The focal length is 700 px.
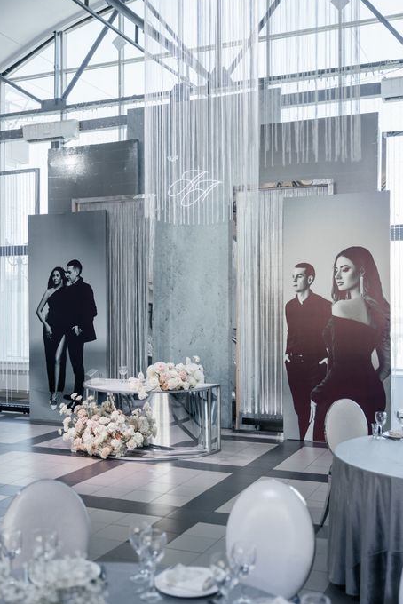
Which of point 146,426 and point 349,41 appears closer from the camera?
point 349,41

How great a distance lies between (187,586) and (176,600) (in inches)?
2.8

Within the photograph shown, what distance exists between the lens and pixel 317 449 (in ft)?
25.1

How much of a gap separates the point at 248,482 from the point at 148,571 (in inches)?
160

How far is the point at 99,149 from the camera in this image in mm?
9770

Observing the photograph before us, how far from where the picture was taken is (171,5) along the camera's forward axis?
4.66 metres

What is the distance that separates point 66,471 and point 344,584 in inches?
137

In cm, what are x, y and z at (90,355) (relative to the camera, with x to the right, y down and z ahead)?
(-147, 71, 919)

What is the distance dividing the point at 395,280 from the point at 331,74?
4.81 metres

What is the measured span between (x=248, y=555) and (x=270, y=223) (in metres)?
6.87

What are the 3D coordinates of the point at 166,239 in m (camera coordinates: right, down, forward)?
(-0.46, -0.83, 9.23)

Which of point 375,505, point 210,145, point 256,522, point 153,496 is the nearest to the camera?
point 256,522

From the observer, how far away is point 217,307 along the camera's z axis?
352 inches

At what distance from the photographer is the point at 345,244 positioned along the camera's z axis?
790cm

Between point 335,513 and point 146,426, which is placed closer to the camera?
point 335,513

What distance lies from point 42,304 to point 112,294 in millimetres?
959

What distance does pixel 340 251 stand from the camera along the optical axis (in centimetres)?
792

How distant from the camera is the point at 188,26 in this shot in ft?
15.1

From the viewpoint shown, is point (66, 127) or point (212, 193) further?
point (66, 127)

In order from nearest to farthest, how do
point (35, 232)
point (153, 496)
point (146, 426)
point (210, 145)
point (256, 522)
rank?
1. point (256, 522)
2. point (210, 145)
3. point (153, 496)
4. point (146, 426)
5. point (35, 232)

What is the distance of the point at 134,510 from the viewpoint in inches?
211

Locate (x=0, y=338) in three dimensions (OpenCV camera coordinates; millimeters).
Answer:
(-3145, 576, 10897)

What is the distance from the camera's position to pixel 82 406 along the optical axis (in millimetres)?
7521
